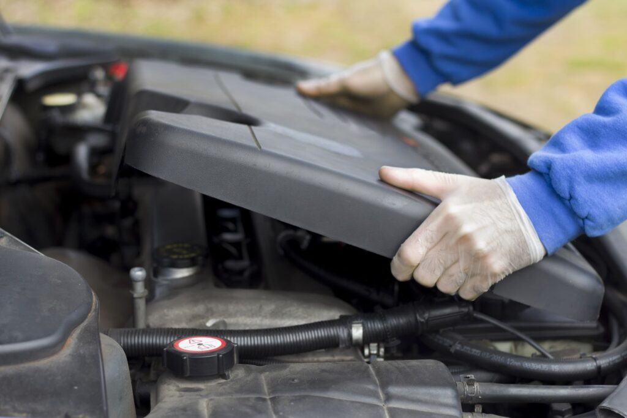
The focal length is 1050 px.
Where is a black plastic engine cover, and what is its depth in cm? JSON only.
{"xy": [308, 165], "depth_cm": 102.5}
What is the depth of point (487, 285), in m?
1.053
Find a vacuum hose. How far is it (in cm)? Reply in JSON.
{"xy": [306, 333], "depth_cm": 107.4}
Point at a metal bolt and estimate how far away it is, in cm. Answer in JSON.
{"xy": [138, 295], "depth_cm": 108.8}
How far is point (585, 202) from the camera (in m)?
1.030
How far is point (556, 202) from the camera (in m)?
1.049
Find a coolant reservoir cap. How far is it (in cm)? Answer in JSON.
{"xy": [200, 356], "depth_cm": 97.7}
